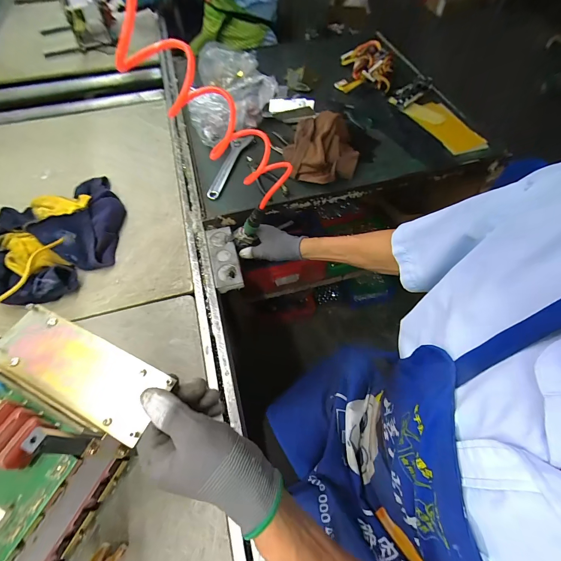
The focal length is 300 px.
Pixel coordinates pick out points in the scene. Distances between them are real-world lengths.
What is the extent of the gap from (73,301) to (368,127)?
2.729ft

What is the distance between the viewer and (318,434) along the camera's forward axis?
52.5 cm

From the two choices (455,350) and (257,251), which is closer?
(455,350)

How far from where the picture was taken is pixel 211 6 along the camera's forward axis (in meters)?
1.255

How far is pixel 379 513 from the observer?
444 mm

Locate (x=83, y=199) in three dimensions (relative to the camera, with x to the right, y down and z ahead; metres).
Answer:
(-0.425, -0.175, 0.639)

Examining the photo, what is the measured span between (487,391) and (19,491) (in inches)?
13.63

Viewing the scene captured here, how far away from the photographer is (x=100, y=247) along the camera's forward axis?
600 mm

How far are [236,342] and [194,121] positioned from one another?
641 millimetres

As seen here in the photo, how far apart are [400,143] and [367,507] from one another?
817 millimetres

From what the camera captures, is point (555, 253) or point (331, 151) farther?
point (331, 151)

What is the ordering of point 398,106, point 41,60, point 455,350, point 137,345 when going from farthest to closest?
point 41,60, point 398,106, point 137,345, point 455,350

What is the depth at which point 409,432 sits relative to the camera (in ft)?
1.019

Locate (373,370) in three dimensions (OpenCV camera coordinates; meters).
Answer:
(0.174, 0.168, 0.553)

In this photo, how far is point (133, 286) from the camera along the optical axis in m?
0.580

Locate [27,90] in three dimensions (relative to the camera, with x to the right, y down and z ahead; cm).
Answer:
(-92.4, -69.4, 107.8)

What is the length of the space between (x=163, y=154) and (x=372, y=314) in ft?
3.505

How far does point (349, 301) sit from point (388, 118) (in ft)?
2.577

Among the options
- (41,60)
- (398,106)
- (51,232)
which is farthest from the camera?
(41,60)

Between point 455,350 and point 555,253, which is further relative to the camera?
point 455,350

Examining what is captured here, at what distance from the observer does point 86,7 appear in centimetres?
107.1

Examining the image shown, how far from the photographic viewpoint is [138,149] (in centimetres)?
80.7

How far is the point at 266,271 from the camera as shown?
918mm
